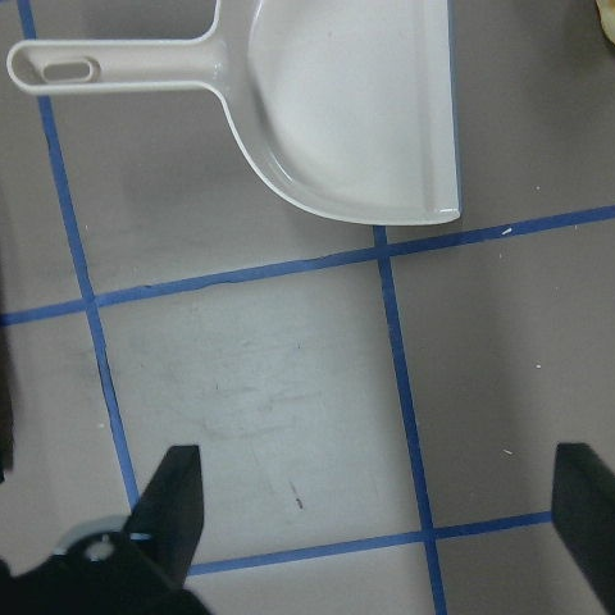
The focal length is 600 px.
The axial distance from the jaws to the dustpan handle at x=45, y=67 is 24.9 centimeters.
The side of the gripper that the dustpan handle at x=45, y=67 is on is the left.
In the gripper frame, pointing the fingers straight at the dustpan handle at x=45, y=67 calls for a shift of 20.1 centimeters to the left and 14.1 centimeters up.
